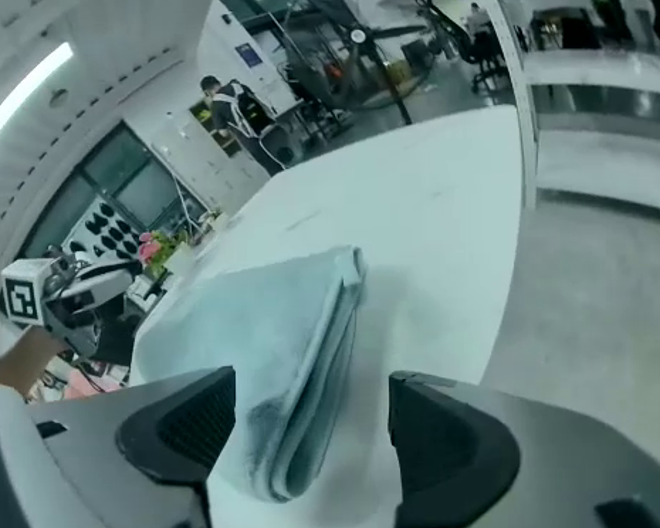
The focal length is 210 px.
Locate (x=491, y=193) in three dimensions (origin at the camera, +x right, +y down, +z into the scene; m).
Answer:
(0.134, -0.058, 0.153)

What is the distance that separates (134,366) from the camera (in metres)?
0.323

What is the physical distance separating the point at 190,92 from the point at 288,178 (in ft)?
10.650

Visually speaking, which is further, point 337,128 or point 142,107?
point 337,128

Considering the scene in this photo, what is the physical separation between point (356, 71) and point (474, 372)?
5635 millimetres

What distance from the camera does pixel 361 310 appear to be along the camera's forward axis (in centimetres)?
14.9

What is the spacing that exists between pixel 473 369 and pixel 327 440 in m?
0.083

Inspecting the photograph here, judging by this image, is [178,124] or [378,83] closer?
[178,124]

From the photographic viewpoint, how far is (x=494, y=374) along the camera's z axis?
82mm

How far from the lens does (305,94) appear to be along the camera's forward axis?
3064 millimetres

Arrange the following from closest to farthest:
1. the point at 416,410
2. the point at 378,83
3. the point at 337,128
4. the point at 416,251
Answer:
1. the point at 416,410
2. the point at 416,251
3. the point at 337,128
4. the point at 378,83

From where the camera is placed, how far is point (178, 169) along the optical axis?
2117mm

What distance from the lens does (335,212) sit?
274 mm

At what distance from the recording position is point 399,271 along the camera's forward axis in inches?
6.08

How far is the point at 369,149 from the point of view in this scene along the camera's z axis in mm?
375

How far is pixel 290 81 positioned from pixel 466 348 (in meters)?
4.246

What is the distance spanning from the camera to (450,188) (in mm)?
186

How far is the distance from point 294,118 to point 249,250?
3681 mm

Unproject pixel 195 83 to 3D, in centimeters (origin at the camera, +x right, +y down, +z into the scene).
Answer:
(-184.1, -259.7, 217.5)

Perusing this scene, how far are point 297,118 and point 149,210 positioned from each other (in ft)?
8.977

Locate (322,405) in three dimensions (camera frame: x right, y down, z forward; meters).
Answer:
(-0.003, 0.081, 0.110)

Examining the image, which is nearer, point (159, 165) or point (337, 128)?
point (159, 165)

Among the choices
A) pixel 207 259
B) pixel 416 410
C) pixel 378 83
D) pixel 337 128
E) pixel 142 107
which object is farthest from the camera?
pixel 378 83
